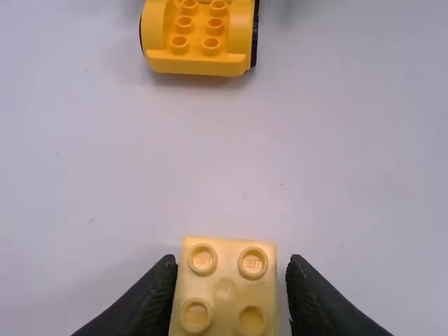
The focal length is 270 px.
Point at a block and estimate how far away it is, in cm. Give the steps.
Position in the image: (226, 285)
Opposite edges: (176, 286), (276, 286)
Apparent size = 276 - 176 = 100 px
Actual size: about 3.1 cm
Distance from the camera = focal length * actual size / apparent size = 270 * 3.1 / 100 = 8.4 cm
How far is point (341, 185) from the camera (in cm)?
12.5
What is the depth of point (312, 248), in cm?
11.2
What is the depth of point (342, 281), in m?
0.106
